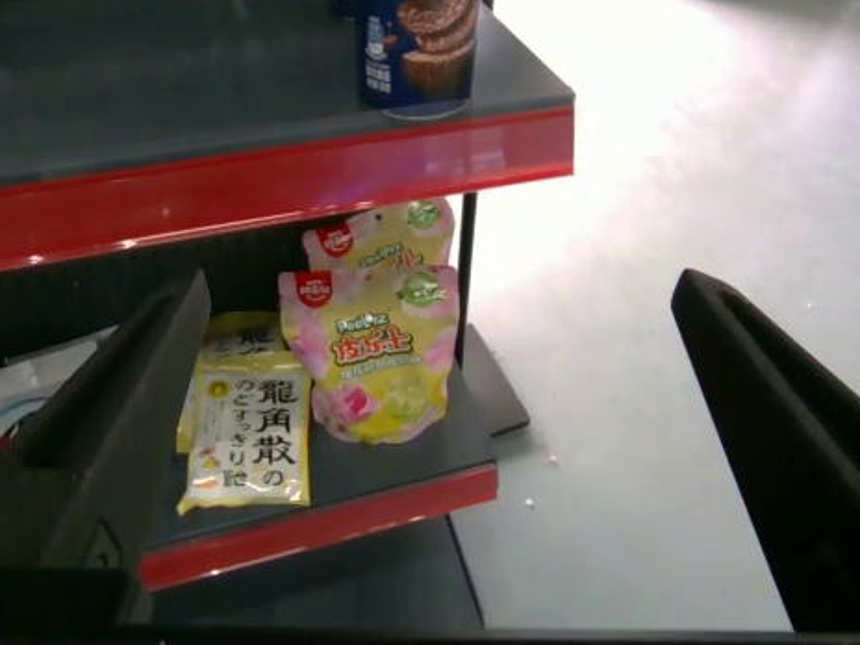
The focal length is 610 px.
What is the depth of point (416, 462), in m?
0.66
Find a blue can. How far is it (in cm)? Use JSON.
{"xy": [416, 12], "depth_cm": 29.5}
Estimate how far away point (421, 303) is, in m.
0.58
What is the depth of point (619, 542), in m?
1.11
